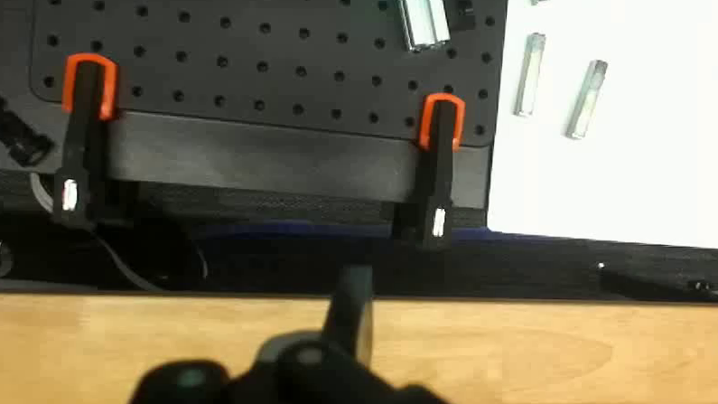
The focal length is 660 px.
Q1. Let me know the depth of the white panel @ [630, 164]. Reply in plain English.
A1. Its depth is about 52.1 cm.

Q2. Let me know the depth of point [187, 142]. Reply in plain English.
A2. Its depth is about 46.4 cm.

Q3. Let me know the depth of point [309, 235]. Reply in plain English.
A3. Its depth is about 130.9 cm.

